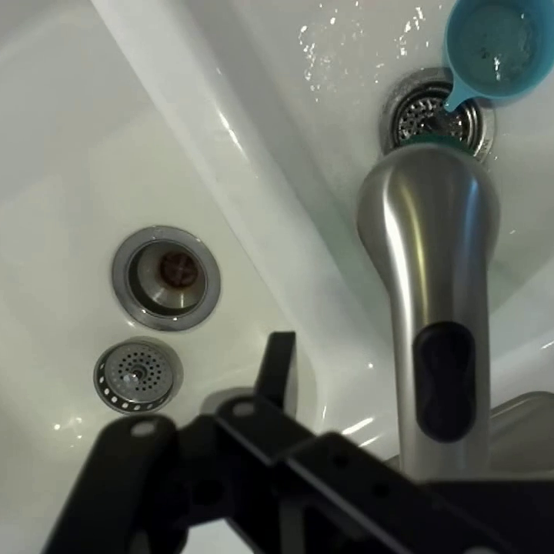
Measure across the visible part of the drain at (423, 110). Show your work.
Physical size ≈ 10.9 cm
Endpoints: (382, 108), (494, 116)
Apparent size = √((494 - 382)² + (116 - 108)²) = 112 px
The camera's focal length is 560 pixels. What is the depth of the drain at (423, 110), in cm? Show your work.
Distance from the camera = focal length · physical size / apparent size = 560 · 10.9 / 112 = 54.5 cm
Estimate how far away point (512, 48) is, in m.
0.516
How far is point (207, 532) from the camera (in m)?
0.445
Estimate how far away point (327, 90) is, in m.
0.536
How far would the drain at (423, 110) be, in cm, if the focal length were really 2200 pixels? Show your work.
Distance from the camera = focal length · physical size / apparent size = 2200 · 10.9 / 112 = 214.1 cm
